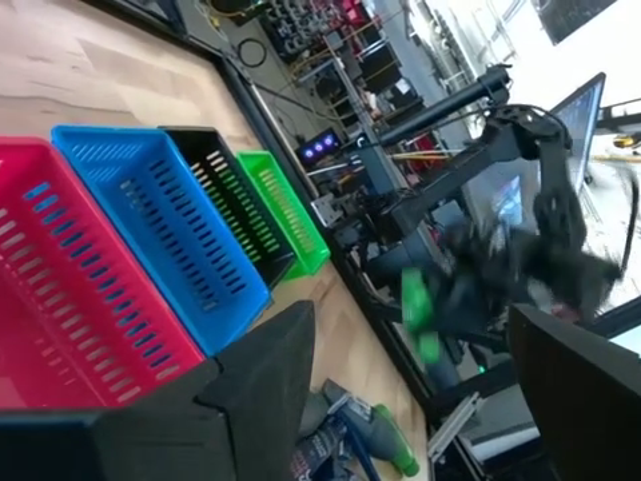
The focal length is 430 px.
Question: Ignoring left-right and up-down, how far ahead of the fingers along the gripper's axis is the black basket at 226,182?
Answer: 311 mm

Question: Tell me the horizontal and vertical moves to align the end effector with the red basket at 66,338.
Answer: 161 mm left / 60 mm down

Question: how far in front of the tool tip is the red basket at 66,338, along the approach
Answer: 84 mm

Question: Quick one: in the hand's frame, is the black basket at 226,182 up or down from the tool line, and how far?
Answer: 30 mm down

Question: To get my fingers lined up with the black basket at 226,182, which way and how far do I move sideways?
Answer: 152 mm left

